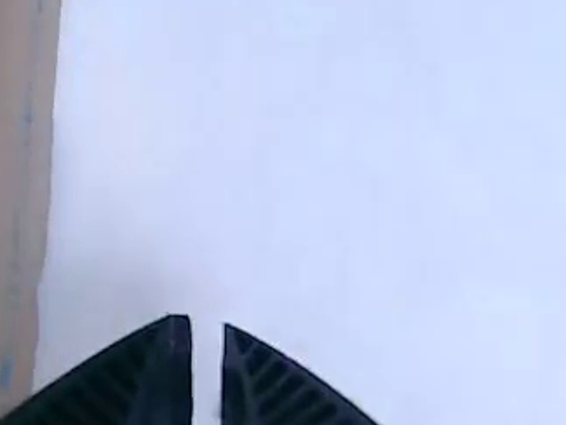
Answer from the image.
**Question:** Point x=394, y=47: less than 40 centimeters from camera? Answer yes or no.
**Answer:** yes

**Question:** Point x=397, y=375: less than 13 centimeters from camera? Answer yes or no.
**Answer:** no

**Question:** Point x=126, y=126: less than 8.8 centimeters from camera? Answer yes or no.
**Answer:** no

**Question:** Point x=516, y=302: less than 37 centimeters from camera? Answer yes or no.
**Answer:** yes

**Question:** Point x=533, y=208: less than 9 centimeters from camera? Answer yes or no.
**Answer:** no

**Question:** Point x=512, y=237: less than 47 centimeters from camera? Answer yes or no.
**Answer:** yes

